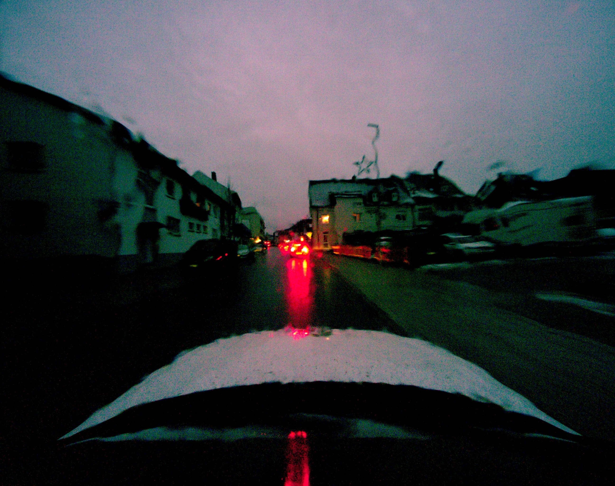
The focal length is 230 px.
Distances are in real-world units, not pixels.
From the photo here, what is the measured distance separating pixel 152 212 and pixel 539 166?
1875 centimetres

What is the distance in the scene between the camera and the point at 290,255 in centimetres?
2316

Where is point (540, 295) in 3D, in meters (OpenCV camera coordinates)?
(5.23, 1.21, 5.27)

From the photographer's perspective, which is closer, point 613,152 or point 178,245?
point 613,152

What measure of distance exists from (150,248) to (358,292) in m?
14.5

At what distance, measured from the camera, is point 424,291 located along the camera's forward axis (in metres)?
6.37

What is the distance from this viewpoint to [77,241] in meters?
10.9

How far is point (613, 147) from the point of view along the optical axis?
4965mm

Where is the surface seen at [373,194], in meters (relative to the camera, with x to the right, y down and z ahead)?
(9.56, -7.13, 35.63)

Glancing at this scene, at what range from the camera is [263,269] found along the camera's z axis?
12.7 m

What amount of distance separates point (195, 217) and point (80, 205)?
10704 mm

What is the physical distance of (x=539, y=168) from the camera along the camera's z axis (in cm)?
581

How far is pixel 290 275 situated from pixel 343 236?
18.6 metres

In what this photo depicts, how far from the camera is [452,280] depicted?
7.44 metres

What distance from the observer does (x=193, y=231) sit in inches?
840

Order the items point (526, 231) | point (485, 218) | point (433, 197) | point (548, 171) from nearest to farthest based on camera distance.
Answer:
point (548, 171)
point (526, 231)
point (485, 218)
point (433, 197)

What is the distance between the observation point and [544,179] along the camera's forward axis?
590 centimetres

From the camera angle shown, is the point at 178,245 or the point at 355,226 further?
the point at 355,226

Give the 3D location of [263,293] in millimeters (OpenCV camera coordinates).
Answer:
(-1441, 1526, 6869)

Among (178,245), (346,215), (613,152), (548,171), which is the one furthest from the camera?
(346,215)

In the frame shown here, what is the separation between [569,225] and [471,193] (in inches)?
1175

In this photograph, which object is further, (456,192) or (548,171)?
(456,192)

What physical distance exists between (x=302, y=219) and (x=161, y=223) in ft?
100.0
